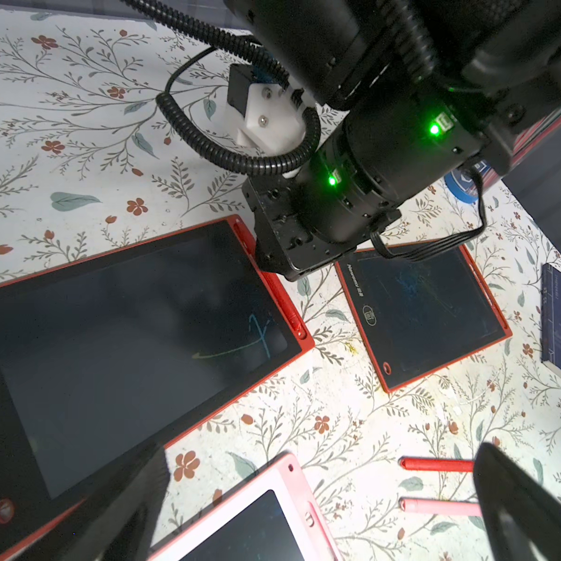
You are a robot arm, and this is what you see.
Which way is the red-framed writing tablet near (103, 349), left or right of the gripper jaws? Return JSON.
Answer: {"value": "left"}
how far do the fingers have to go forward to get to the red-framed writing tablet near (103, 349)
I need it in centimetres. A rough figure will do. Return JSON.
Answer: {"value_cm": 11}
